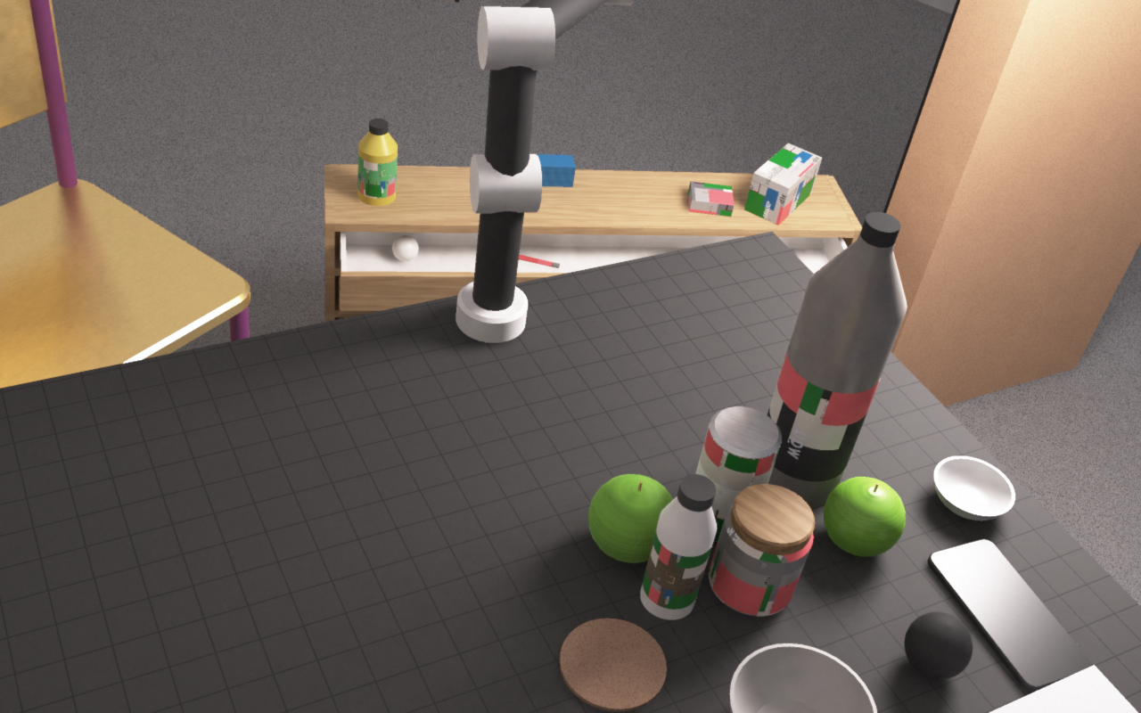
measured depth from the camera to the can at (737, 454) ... 1084 millimeters
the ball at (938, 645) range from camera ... 1040 millimeters
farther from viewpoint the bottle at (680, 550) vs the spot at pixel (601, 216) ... The spot at pixel (601, 216)
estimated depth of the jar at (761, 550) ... 1045 millimeters
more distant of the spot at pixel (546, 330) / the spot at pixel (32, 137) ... The spot at pixel (32, 137)
